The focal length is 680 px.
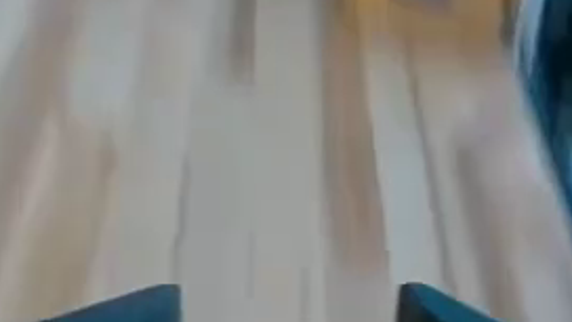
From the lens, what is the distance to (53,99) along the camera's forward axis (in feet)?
1.429

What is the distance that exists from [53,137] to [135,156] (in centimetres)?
5.2

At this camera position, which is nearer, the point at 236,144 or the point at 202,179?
the point at 202,179

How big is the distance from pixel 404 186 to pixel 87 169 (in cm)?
21.3

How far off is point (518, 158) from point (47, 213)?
0.347 metres

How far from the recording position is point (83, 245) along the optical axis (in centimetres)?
37.0

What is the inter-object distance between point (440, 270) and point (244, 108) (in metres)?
0.171

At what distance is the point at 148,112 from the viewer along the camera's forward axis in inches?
17.80

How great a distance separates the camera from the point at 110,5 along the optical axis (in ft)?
1.695

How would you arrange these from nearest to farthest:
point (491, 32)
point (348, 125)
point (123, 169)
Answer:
point (123, 169) < point (348, 125) < point (491, 32)

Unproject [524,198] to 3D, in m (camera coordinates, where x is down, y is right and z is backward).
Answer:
(0.028, 0.169, -0.501)

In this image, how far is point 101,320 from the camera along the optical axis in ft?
0.283

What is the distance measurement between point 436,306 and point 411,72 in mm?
484

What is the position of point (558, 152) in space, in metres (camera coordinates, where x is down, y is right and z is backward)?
(-0.005, 0.209, -0.547)

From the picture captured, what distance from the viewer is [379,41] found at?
583 mm

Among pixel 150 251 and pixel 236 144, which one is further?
pixel 236 144

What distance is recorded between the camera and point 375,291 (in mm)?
407

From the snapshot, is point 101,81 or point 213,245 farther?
point 101,81

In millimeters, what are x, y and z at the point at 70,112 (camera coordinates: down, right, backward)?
(-31, -140, -433)

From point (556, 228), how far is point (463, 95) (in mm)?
133

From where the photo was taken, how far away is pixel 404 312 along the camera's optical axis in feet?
0.340

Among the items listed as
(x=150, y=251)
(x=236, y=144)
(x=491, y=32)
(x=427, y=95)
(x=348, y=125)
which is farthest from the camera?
(x=491, y=32)

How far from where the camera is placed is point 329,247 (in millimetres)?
420
